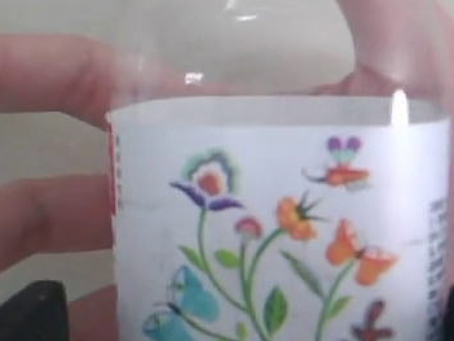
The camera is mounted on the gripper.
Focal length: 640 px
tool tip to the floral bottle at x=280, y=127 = 0.046 m
